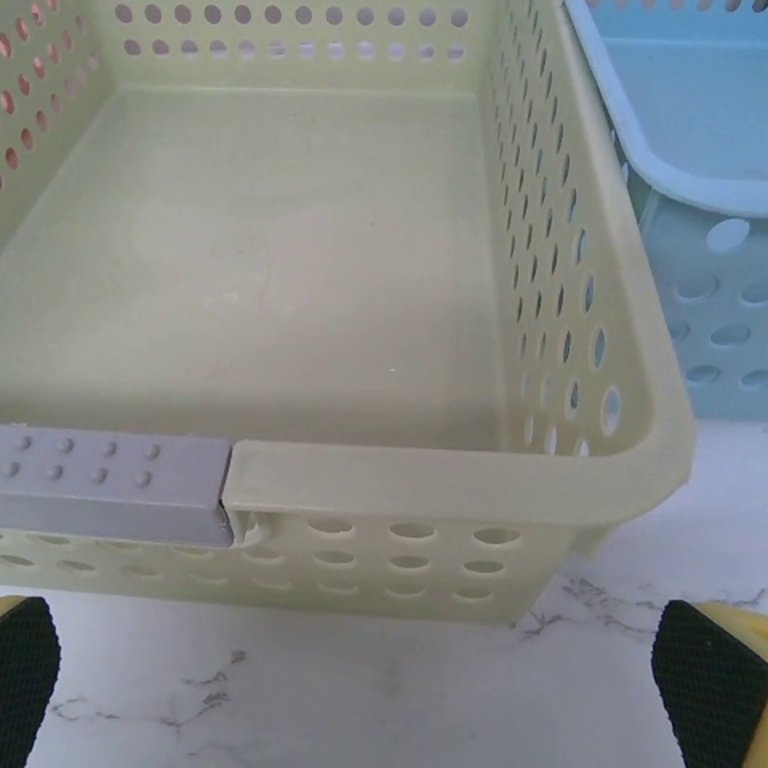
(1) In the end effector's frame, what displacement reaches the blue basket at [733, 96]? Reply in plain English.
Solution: 19.2 cm to the right, 6.7 cm up and 28.6 cm forward, relative to the hand.
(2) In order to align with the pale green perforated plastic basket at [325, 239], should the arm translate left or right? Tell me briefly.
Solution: My answer: left.
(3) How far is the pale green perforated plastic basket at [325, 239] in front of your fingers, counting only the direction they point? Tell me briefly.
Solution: 18.0 cm or so.
